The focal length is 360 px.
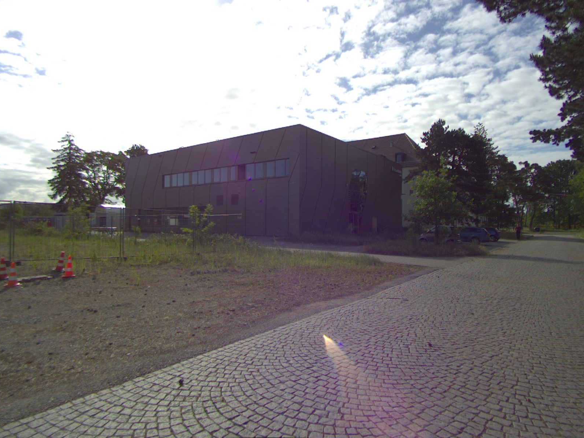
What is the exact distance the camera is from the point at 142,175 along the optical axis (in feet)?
155

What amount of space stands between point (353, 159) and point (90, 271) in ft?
118

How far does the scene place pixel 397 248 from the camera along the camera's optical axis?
1902 centimetres

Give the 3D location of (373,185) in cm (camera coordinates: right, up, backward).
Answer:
(1036, 414, -4690)

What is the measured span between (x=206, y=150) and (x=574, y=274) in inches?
1382

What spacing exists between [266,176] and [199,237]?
16.1 m

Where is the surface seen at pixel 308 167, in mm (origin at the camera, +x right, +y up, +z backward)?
(1552, 4685, -34184)

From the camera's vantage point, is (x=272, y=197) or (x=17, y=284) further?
(x=272, y=197)

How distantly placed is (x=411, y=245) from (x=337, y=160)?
68.9 ft

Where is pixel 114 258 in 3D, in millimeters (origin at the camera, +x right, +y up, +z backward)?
(-6344, -1353, -12469)

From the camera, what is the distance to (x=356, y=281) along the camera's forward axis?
9154mm

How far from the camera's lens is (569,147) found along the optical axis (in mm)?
34399

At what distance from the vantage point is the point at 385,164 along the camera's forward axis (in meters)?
50.0

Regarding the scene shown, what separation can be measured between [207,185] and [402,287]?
34.1 metres

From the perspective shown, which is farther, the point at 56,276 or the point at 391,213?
the point at 391,213

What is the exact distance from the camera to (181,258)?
43.9 feet

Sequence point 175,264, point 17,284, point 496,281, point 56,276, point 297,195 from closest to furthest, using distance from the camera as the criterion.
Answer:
point 17,284 → point 56,276 → point 496,281 → point 175,264 → point 297,195

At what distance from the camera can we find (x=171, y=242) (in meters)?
19.9

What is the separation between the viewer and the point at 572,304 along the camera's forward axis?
7019mm

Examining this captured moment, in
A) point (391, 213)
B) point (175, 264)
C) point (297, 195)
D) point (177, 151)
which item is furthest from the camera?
point (391, 213)

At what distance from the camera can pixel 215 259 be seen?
456 inches

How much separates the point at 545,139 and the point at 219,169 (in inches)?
1264

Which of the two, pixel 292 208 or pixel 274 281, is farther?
pixel 292 208
